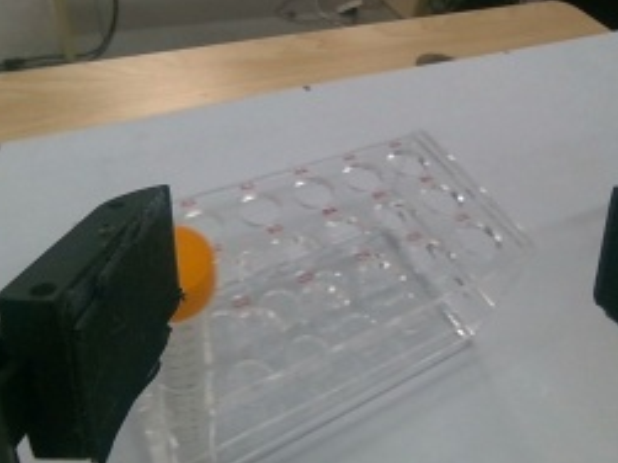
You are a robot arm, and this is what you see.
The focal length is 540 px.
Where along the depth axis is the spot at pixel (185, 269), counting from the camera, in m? approximately 0.122 m
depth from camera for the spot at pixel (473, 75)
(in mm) approximately 427 mm
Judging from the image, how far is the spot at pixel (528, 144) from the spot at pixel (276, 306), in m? approximately 0.272 m
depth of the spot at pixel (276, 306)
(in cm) approximately 17.9 cm
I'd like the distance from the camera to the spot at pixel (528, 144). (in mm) approximately 375 mm
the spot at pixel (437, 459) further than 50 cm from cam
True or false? false
